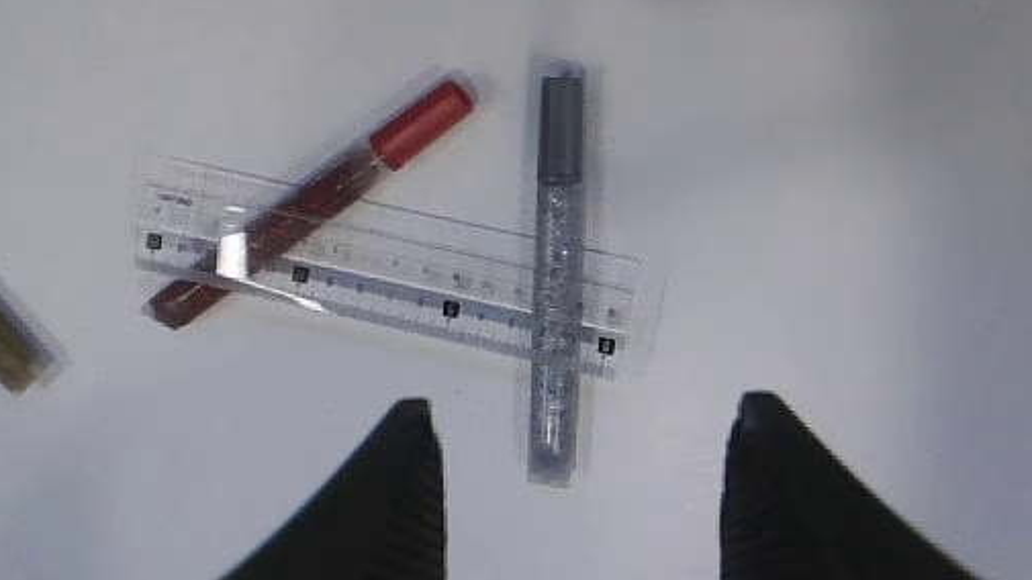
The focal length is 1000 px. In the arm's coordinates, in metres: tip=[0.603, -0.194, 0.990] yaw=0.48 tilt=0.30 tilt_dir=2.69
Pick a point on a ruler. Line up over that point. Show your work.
Ruler: at (444, 278)
Spot straight below the gripper: (680, 183)
Error right in the image: about -0.072 m
Error up in the image: about -0.030 m
Image right, in the arm's axes = (cos(yaw), sin(yaw)) = (cos(0.48), sin(0.48)) = (0.887, 0.462)
Image up, in the arm's axes = (-sin(yaw), cos(yaw)) = (-0.462, 0.887)
Move = error right * image right + error up * image up = -0.072 * (0.887, 0.462) + (-0.030) * (-0.462, 0.887) = (-0.050, -0.060) m
New position = tip + move = (0.603, -0.194) + (-0.050, -0.060) = (0.553, -0.254) m
Length of the move = sqrt((-0.050)^2 + (-0.060)^2) = 0.078 m
Lined up before moving (within 0.02 m)? 0.078 >= 0.02, so no
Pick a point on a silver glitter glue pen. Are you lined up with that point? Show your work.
Silver glitter glue pen: at (563, 203)
Spot straight below the gripper: (680, 183)
Error right in the image: about -0.035 m
Error up in the image: about -0.006 m
Image right, in the arm's axes = (cos(yaw), sin(yaw)) = (cos(0.48), sin(0.48)) = (0.887, 0.462)
Image up, in the arm's axes = (-sin(yaw), cos(yaw)) = (-0.462, 0.887)
Move = error right * image right + error up * image up = -0.035 * (0.887, 0.462) + (-0.006) * (-0.462, 0.887) = (-0.028, -0.021) m
New position = tip + move = (0.603, -0.194) + (-0.028, -0.021) = (0.575, -0.215) m
Length of the move = sqrt((-0.028)^2 + (-0.021)^2) = 0.035 m
Lined up (within 0.02 m)? 0.035 >= 0.02, so no
